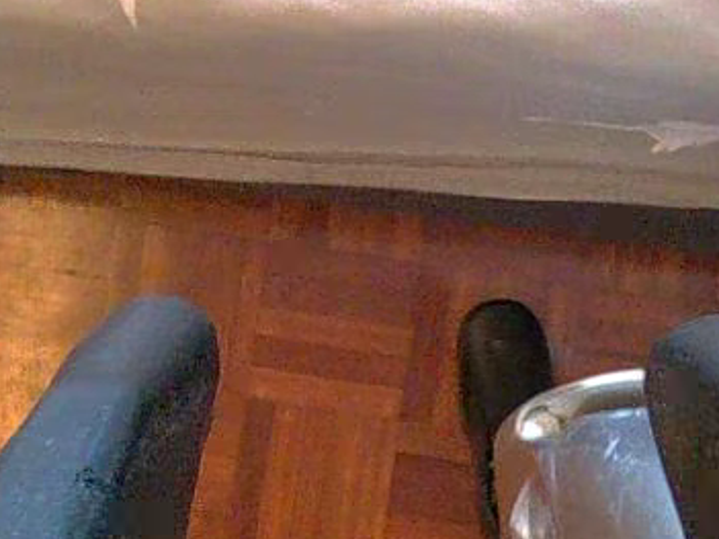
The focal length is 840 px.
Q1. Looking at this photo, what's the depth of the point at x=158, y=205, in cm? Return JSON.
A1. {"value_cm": 69.7}

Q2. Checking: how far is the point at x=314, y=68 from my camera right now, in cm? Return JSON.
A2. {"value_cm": 28.5}

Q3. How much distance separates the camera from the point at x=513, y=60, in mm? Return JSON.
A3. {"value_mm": 267}

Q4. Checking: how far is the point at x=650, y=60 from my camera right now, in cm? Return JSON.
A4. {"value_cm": 25.8}

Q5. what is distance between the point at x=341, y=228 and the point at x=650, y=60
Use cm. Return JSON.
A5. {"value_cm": 44.1}

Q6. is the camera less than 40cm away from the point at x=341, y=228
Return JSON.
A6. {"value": false}

